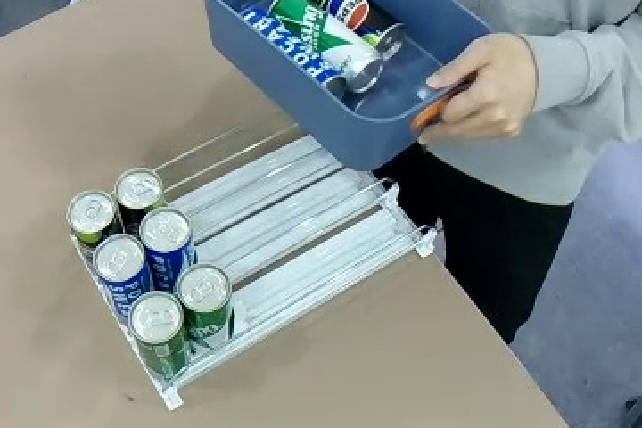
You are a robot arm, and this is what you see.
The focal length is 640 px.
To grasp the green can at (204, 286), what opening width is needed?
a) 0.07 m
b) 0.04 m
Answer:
b
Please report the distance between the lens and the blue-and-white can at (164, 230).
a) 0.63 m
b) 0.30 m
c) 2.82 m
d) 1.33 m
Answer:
a
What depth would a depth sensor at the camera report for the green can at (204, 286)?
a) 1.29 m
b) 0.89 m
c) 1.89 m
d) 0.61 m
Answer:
d
